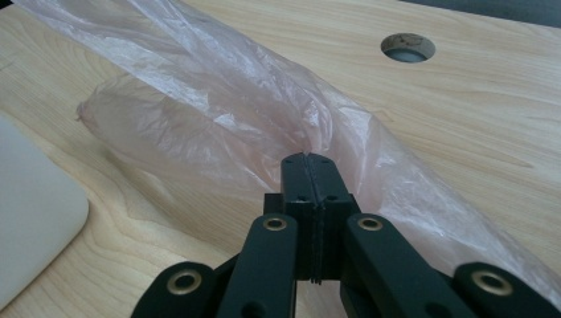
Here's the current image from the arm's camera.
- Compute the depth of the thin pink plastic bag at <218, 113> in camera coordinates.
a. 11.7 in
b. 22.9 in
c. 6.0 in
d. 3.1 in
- c
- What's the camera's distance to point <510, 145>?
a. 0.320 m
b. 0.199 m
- b
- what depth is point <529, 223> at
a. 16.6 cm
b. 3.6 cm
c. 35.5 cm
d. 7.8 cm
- a
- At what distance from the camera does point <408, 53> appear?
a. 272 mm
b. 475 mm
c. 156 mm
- a
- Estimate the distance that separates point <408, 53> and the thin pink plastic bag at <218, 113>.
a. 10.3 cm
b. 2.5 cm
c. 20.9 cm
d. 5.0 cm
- c
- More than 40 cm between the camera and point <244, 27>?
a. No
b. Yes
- a
